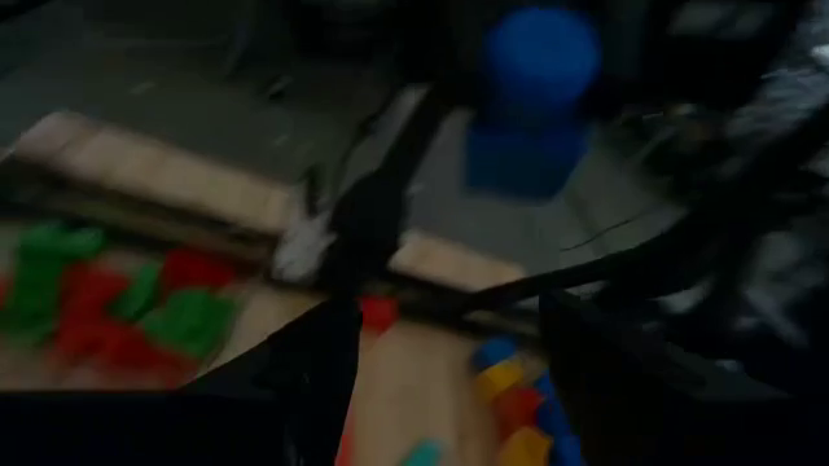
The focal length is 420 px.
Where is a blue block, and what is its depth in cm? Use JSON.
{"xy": [496, 350], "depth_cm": 57.5}
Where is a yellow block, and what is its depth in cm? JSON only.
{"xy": [501, 376], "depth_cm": 54.6}
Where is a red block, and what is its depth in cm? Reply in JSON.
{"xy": [194, 269], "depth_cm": 42.6}
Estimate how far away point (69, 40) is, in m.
1.95
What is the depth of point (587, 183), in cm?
357.4
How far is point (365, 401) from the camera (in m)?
0.47
